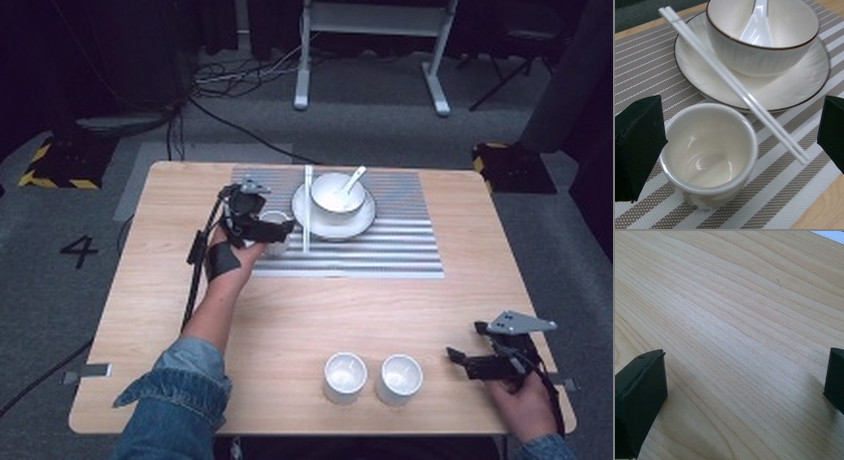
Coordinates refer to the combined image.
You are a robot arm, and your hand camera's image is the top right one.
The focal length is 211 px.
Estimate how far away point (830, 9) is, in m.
0.370
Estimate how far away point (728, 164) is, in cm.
20.0
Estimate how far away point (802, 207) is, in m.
0.184
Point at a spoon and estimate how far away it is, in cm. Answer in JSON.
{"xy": [757, 24], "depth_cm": 24.5}
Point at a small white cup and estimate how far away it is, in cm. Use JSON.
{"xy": [709, 155], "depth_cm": 20.4}
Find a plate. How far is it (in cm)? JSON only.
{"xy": [804, 76], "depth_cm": 25.3}
